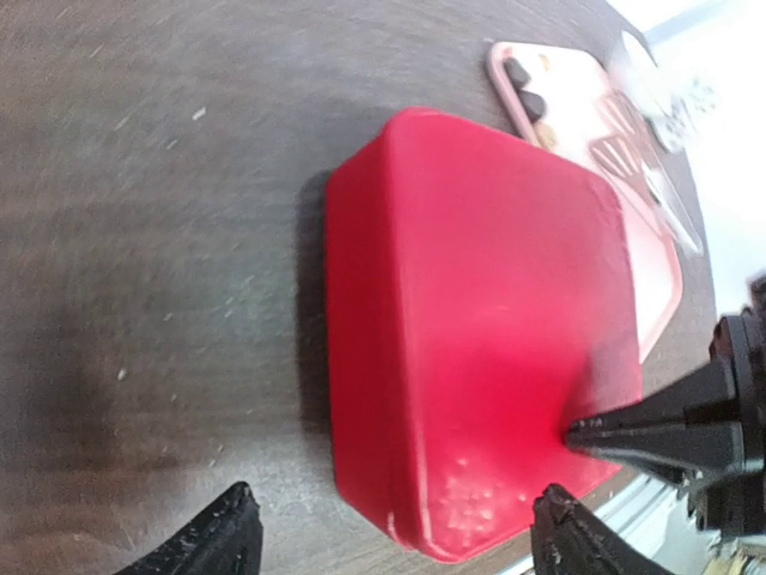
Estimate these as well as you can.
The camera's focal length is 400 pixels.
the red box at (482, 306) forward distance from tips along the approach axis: 3.1 in.
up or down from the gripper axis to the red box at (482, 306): Up.
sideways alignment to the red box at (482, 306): Right 1.3 in.
